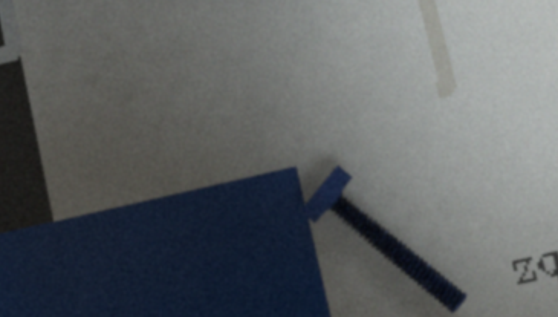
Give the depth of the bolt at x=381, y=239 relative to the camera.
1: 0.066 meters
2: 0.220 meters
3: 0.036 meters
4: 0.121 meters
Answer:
4
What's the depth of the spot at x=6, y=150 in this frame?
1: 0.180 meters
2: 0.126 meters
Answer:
2
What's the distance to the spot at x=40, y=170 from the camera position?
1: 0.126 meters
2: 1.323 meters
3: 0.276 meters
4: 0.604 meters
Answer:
1
